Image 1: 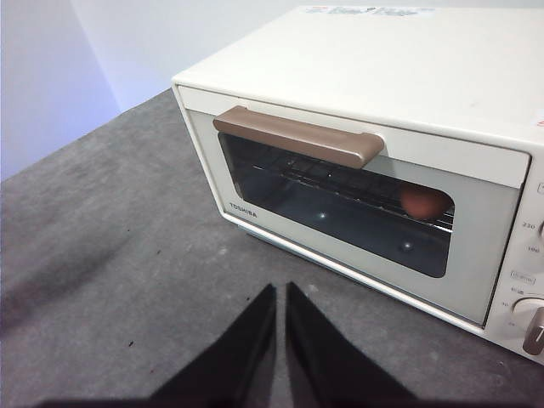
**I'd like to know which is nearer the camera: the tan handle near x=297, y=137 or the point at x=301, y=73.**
tan handle near x=297, y=137

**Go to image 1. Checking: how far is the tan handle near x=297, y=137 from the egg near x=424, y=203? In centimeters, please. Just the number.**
10.4

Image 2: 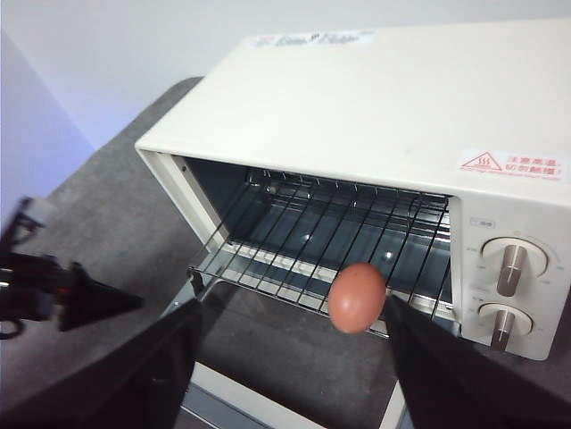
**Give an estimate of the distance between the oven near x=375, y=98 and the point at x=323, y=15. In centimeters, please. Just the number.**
40.6

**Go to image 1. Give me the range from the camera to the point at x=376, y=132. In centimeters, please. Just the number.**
24.2

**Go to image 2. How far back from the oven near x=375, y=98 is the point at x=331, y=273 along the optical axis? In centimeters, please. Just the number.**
7.6

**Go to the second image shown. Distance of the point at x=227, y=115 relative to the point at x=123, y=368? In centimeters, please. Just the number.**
31.1

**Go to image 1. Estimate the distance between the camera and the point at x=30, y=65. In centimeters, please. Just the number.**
107.7

